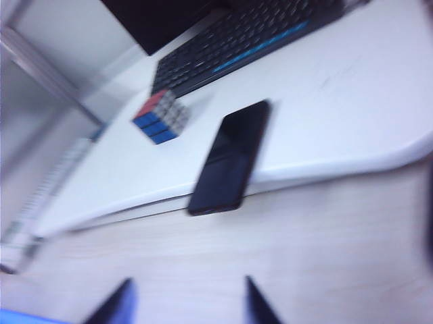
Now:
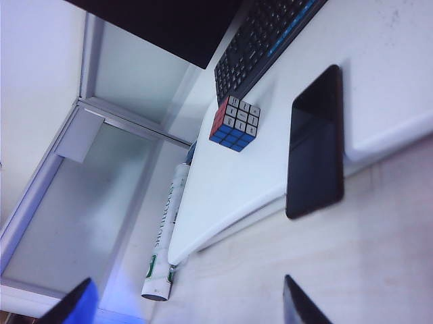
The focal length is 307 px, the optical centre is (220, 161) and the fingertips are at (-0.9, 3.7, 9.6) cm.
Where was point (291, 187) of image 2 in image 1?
[198, 187]
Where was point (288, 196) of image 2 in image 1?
[193, 195]
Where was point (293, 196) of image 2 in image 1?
[197, 196]
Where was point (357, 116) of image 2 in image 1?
[272, 146]
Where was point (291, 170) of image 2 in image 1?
[201, 178]
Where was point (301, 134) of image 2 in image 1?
[220, 152]
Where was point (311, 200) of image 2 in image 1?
[211, 204]
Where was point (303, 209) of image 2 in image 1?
[203, 209]
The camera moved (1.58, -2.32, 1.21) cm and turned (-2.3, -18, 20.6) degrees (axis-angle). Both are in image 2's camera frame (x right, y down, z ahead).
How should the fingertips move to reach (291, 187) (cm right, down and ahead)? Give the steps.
Same point in image 1: (198, 187)
Lens distortion: small
Without the rotation = (198, 187) rotated by (2.3, 18, -20.6) degrees = (303, 164)
Disparity in y = 164 - 187 = -23 px
Pixels from centre = 164 - 161 = 3 px
Depth = (focal length * move down - pixels from centre * move ahead) / disparity = (307 * (-2.32) - 3 * 1.21) / (-23) = (-712.24 - 3.63) / (-23) = -715.87 / (-23) = 31.1 cm
Right of the camera = (x - centre x) * depth / focal length = (291 - 220) * 31.1 / 307 = 7.2 cm
Down from the camera = (y - centre y) * depth / focal length = (187 - 161) * 31.1 / 307 = 2.6 cm
Offset = (right, down, depth) - fingertips = (7.2, 2.6, 31.1) - (-0.9, 3.7, 9.6) = (8.1, -1.1, 21.5) cm
Between the fingers? no
